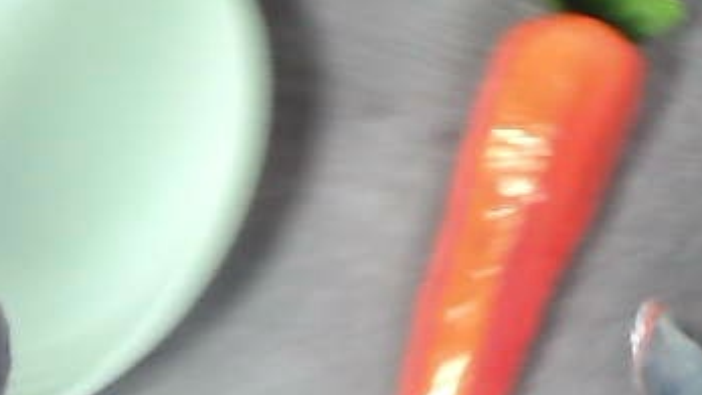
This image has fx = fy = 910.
[INFO] fingertip-to-carrot seen at (x=516, y=223) distance (inches): 4.4
[INFO] claw tip to the green plate seen at (x=21, y=146) distance (inches): 9.3
